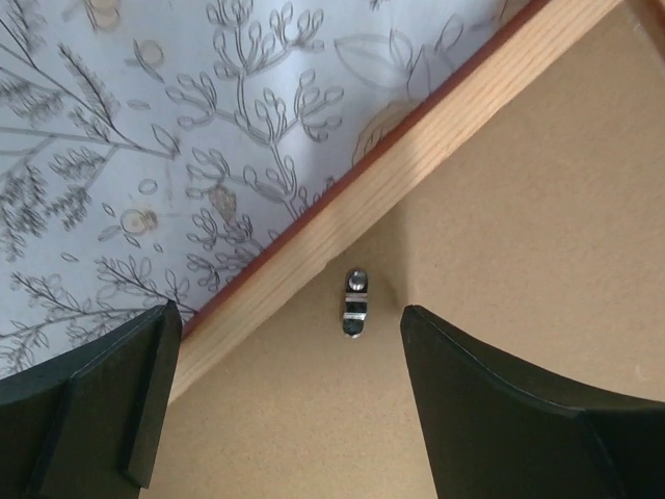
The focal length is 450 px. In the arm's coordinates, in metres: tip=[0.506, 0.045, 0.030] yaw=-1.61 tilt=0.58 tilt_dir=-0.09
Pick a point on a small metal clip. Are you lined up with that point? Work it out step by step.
Small metal clip: at (354, 303)
Going straight down, the gripper lands at: (290, 301)
Error right in the picture ≈ 0.023 m
Error up in the picture ≈ 0.000 m
Picture right, in the arm's axes = (cos(yaw), sin(yaw)) = (cos(-1.61), sin(-1.61)) = (-0.039, -0.999)
Picture up, in the arm's axes = (-sin(yaw), cos(yaw)) = (0.999, -0.039)
Move = error right × picture right + error up × picture up = 0.023 × (-0.039, -0.999) + 0.000 × (0.999, -0.039) = (-0.001, -0.023) m
Target = tip + move = (0.506, 0.045) + (-0.001, -0.023) = (0.505, 0.022) m
Distance to move = √((-0.001)² + (-0.023)²) = 0.023 m
Lined up (within 0.02 m)? 0.023 ≥ 0.02, so no
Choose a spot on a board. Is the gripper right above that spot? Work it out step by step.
Board: at (561, 208)
Going straight down, the gripper lands at: (290, 301)
Error right in the picture ≈ 0.091 m
Error up in the picture ≈ 0.033 m
Picture right, in the arm's axes = (cos(yaw), sin(yaw)) = (cos(-1.61), sin(-1.61)) = (-0.039, -0.999)
Picture up, in the arm's axes = (-sin(yaw), cos(yaw)) = (0.999, -0.039)
Move = error right × picture right + error up × picture up = 0.091 × (-0.039, -0.999) + 0.033 × (0.999, -0.039) = (0.029, -0.092) m
Target = tip + move = (0.506, 0.045) + (0.029, -0.092) = (0.535, -0.047) m
Distance to move = √(0.029² + (-0.092)²) = 0.096 m
Lined up (within 0.02 m)? 0.096 ≥ 0.02, so no
